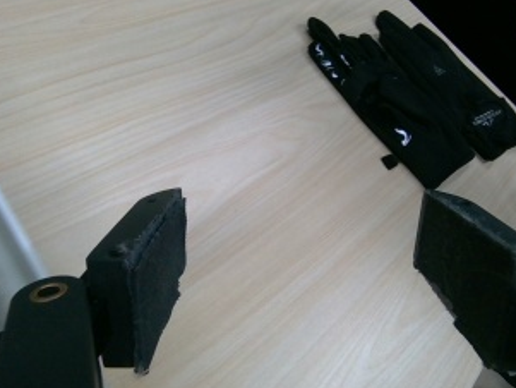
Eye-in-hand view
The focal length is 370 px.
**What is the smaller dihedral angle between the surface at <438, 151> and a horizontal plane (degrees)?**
6

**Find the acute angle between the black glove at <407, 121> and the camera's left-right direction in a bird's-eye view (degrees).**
53

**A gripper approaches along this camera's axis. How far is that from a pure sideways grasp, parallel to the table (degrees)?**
58

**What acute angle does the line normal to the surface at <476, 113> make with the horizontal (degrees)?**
77

